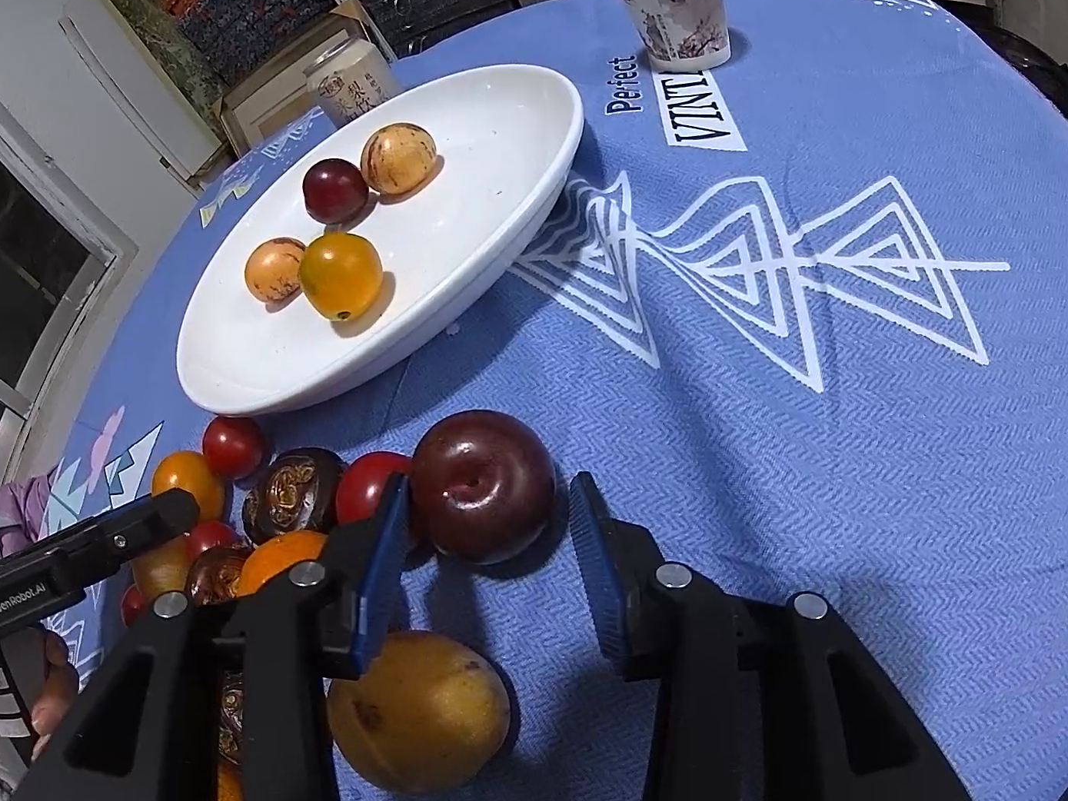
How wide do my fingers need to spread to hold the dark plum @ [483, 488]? The real-world width of the dark plum @ [483, 488] is close to 3.7 centimetres.
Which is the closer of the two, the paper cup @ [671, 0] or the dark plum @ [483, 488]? Of the paper cup @ [671, 0] and the dark plum @ [483, 488], nearest the camera position is the dark plum.
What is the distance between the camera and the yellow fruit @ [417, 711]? The range from the camera to the yellow fruit @ [417, 711] is 8.2 centimetres.
